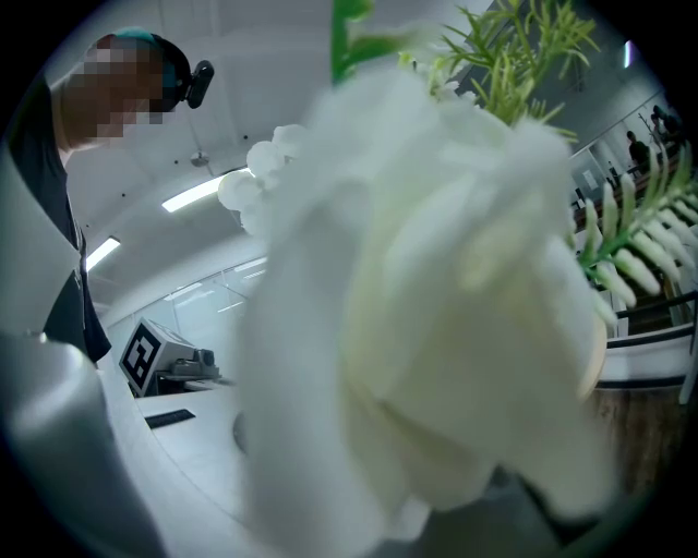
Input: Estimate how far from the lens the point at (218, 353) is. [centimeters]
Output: About 205.7 centimeters.
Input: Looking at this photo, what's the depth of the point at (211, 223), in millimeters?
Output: About 2400 millimeters.
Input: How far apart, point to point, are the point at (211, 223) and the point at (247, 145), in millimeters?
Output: About 1535 millimeters.
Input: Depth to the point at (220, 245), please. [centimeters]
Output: About 241.2 centimeters.
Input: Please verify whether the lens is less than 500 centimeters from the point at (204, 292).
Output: Yep.
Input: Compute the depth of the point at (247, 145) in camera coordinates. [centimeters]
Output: About 175.4 centimeters.
